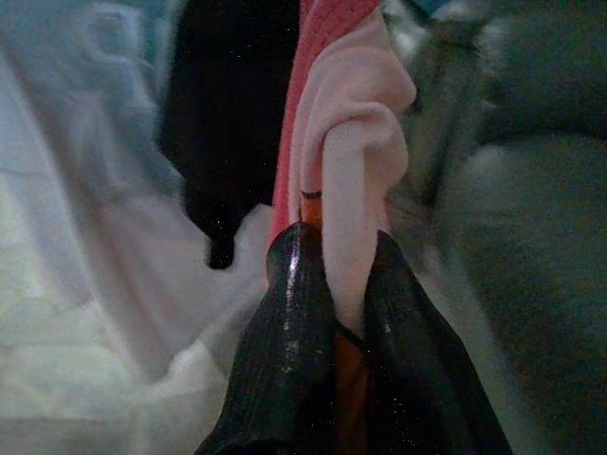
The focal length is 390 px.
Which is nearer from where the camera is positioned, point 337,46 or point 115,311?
point 337,46

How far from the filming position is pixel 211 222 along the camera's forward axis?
0.46 m

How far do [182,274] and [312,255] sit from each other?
1.976ft

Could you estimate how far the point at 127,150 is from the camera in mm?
473

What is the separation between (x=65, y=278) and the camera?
0.50 m

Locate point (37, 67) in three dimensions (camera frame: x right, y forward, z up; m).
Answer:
(-0.257, 0.371, 0.150)

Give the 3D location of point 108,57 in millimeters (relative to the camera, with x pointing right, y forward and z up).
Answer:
(-211, 415, 180)

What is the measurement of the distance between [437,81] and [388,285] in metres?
0.97

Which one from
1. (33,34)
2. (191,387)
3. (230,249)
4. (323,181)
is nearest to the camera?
(323,181)

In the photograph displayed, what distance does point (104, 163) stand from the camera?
454mm

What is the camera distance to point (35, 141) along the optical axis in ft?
1.32

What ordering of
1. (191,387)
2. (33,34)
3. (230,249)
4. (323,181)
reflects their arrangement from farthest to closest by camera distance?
(191,387), (230,249), (33,34), (323,181)

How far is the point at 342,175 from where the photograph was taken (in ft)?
0.24

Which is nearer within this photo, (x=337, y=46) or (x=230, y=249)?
(x=337, y=46)

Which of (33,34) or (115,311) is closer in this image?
(33,34)

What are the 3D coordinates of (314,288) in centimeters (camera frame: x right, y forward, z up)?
(0.2, 6.4, -1.1)

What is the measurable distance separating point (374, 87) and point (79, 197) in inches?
17.65

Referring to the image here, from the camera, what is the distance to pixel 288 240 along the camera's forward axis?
0.236 feet

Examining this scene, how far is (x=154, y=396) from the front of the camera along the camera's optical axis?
74.8cm

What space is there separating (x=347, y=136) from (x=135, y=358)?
0.65 meters

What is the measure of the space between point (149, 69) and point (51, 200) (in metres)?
0.19

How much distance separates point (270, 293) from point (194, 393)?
79.0cm

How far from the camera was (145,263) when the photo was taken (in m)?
0.56
